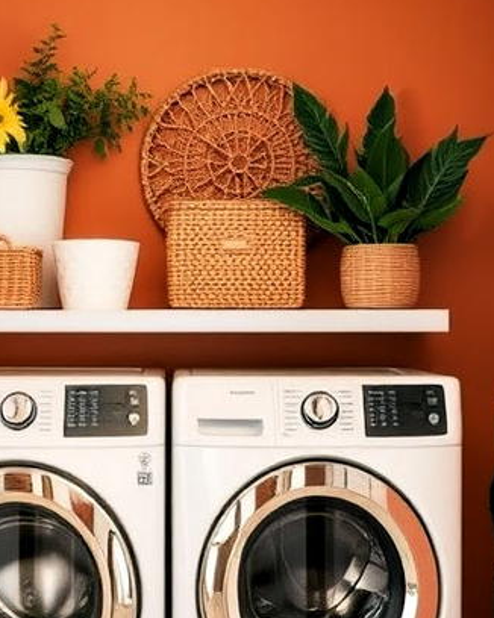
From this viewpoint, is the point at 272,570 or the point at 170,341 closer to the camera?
the point at 272,570

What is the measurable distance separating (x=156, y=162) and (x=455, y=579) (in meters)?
1.34

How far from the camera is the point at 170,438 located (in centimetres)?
305

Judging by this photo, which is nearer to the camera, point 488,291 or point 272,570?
point 272,570

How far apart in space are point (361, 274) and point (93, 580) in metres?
0.97

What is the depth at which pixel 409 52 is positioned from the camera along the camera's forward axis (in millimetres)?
3629

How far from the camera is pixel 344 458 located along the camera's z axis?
2.99m

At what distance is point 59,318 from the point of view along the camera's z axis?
3.16 m

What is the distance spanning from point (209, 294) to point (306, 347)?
45cm

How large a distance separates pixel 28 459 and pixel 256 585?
58 centimetres

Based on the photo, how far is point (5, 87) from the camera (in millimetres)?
3324

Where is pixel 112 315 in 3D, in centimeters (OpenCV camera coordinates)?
(-32, 2, 318)

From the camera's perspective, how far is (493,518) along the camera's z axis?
3.23 metres

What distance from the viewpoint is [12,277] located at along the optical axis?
3171 mm

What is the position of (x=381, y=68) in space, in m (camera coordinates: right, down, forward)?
(0.35, -0.63, 3.63)

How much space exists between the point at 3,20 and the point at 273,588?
1.65m

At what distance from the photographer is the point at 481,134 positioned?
11.9 ft

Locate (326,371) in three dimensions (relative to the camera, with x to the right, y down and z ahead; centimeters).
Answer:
(20, 16, 338)

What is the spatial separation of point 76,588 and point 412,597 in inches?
29.6

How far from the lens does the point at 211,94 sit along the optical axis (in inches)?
141
